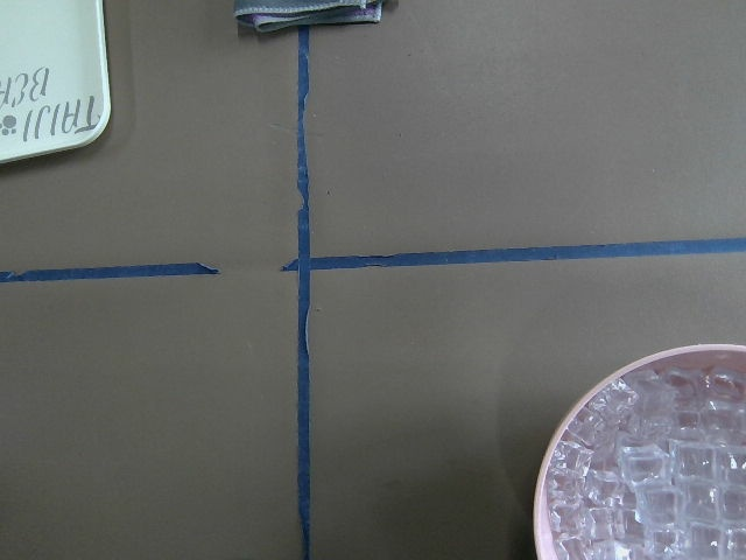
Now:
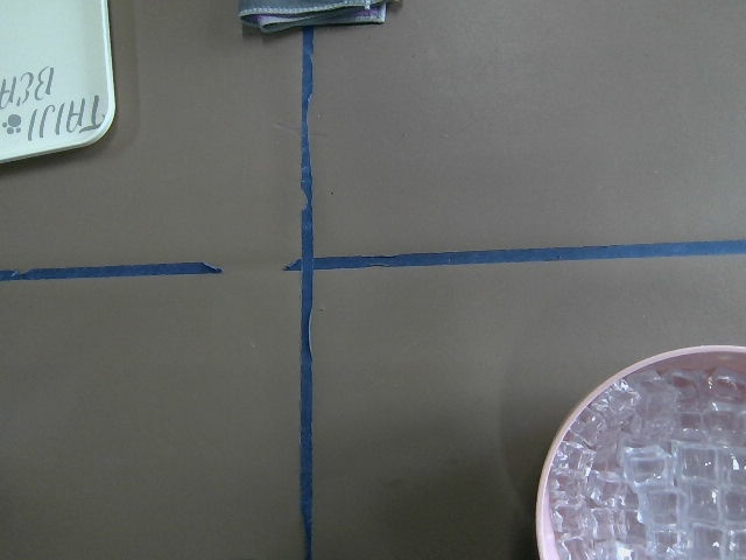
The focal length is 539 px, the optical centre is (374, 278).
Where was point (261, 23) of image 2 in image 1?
[257, 23]
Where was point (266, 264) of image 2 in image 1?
[263, 264]
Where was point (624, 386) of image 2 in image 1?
[621, 385]
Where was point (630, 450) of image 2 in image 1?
[627, 450]
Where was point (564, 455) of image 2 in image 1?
[562, 455]
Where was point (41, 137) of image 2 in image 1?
[36, 138]
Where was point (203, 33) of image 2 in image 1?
[198, 33]
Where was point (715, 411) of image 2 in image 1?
[712, 409]
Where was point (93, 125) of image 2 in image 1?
[89, 126]
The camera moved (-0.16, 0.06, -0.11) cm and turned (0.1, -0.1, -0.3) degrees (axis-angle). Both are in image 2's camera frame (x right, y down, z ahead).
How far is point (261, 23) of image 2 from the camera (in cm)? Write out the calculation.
Same point in image 1: (257, 23)
Lens distortion: small
Corrected for the turn = (257, 23) rotated by (-0.1, 0.1, 0.3) degrees = (259, 24)
Disparity in x = 259 − 261 = -2 px, too small to triangulate
Depth by eye ≈ 45.2 cm
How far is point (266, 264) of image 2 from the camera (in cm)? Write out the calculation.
Same point in image 1: (263, 264)
Lens distortion: small
Corrected for the turn = (263, 264) rotated by (-0.1, 0.1, 0.3) degrees = (264, 264)
Disparity in x = 264 − 266 = -2 px, too small to triangulate
Depth by eye ≈ 44.6 cm
